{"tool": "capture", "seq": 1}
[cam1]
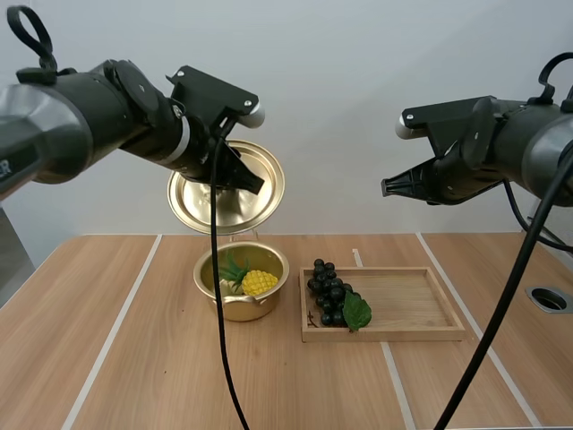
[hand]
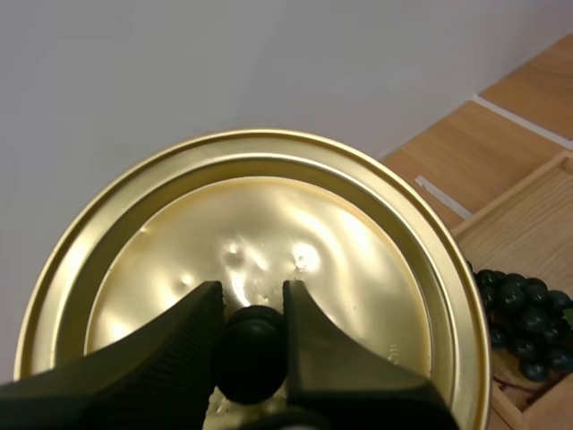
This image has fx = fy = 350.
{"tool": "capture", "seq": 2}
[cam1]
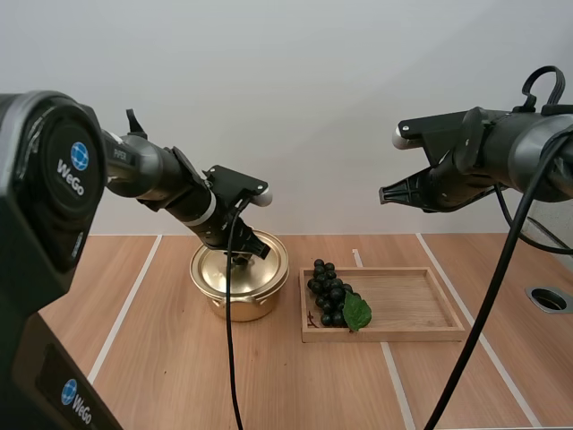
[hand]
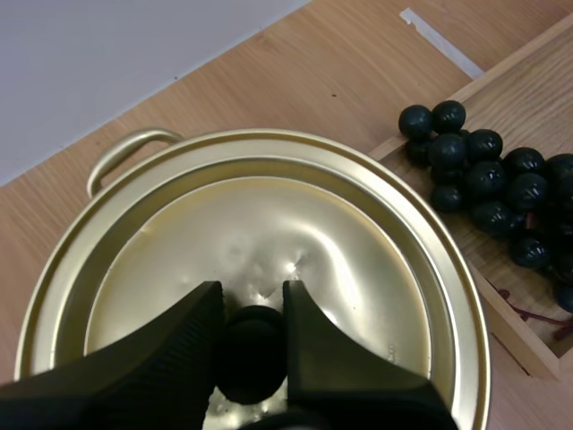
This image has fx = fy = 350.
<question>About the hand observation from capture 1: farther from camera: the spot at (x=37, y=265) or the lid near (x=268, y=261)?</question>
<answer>The spot at (x=37, y=265).</answer>
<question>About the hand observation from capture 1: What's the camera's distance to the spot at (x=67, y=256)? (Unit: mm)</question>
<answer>Around 149 mm.</answer>
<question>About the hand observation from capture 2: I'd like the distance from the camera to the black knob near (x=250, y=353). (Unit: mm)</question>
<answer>Around 111 mm.</answer>
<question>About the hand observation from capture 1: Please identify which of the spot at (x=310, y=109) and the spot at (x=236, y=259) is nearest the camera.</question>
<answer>The spot at (x=236, y=259).</answer>
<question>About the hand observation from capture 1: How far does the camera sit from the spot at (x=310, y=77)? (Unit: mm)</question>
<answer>Around 337 mm.</answer>
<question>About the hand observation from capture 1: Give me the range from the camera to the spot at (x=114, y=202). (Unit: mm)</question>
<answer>Around 156 mm.</answer>
